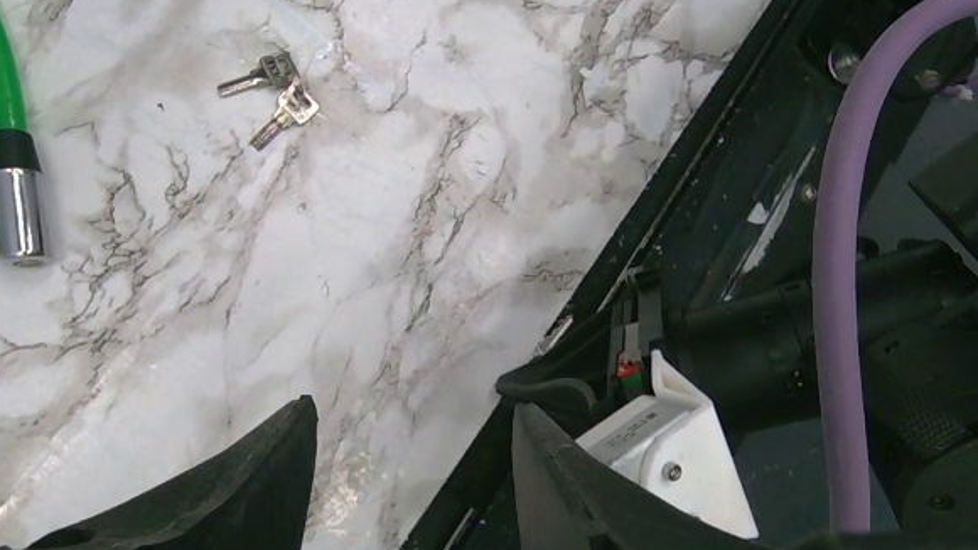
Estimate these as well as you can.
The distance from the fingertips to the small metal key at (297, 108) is 247mm.
